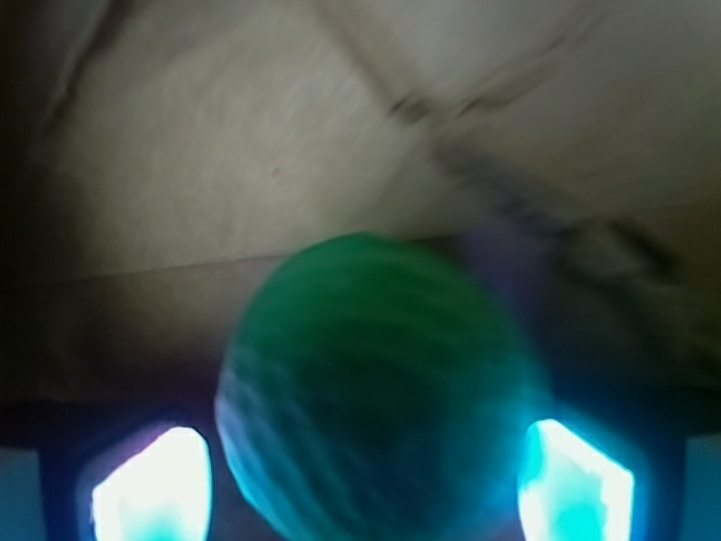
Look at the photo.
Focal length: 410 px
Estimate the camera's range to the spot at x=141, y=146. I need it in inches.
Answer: 2.9 inches
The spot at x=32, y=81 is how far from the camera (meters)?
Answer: 0.070 meters
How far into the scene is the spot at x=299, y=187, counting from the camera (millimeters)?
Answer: 73 millimeters
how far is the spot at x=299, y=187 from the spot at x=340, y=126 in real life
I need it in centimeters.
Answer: 1.3 centimeters
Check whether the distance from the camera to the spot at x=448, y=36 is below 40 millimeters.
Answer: No
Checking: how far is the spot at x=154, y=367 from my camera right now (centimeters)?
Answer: 8.4 centimeters
